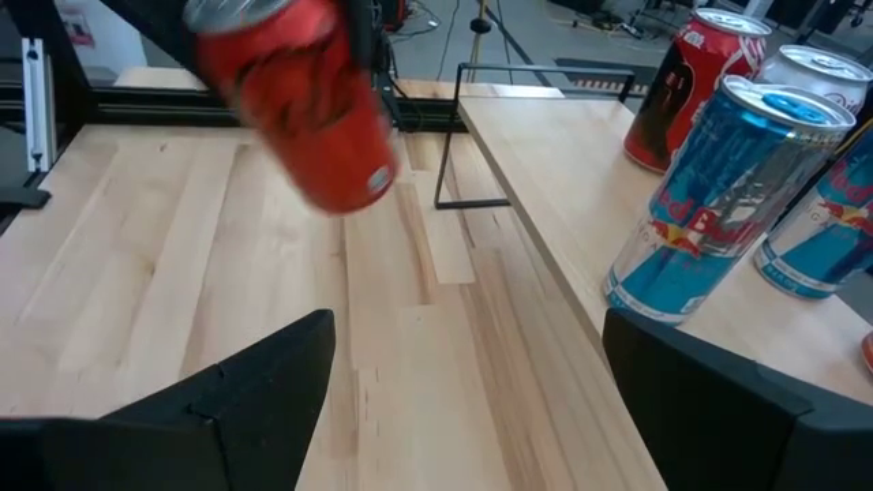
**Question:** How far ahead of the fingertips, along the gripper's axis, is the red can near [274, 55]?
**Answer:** 3.8in.

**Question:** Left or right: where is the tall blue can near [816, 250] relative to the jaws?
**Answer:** Right.

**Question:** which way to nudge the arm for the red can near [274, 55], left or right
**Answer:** Left.

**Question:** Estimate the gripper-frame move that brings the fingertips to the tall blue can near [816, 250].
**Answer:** Right 9.3in, down 1.8in, forward 6.6in.

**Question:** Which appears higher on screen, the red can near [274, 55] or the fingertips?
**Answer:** The red can near [274, 55].

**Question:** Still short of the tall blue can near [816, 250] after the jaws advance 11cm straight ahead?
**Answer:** Yes.

